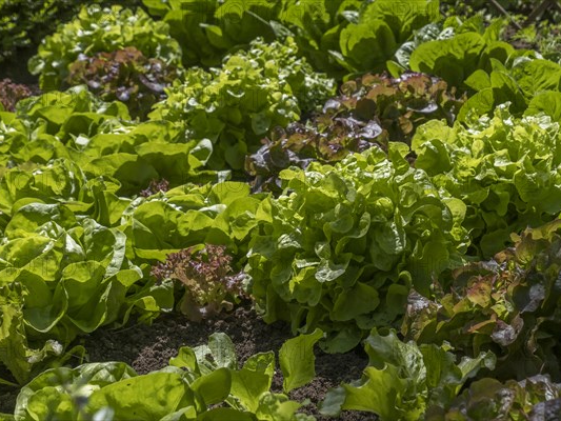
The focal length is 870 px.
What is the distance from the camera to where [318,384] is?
3.55m

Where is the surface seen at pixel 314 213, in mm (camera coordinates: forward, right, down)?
(3710, 144, 11)

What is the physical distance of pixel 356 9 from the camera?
633cm

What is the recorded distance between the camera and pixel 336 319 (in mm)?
3762

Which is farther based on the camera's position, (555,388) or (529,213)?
(529,213)

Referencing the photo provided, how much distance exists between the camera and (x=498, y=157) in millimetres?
3963

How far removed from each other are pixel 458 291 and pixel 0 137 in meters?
3.21

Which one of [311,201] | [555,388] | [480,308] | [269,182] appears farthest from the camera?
[269,182]

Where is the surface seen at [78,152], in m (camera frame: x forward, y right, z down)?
(4.93, -1.15, -0.33)

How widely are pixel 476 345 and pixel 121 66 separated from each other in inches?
150

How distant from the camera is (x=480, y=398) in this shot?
102 inches

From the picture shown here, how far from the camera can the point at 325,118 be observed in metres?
4.94

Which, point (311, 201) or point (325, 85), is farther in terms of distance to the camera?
point (325, 85)

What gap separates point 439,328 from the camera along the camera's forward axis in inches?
124

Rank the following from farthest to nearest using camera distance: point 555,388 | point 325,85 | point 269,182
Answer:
point 325,85 → point 269,182 → point 555,388

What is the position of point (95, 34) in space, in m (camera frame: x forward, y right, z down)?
(6.68, -1.43, -1.36)

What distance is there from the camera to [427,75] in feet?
17.2

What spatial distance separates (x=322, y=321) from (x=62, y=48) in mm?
3834

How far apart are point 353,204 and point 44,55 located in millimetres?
4086

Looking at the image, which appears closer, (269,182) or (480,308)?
(480,308)

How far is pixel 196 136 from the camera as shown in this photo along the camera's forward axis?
5311mm

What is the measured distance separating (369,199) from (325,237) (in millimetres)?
255

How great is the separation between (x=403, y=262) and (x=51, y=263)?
1.51m
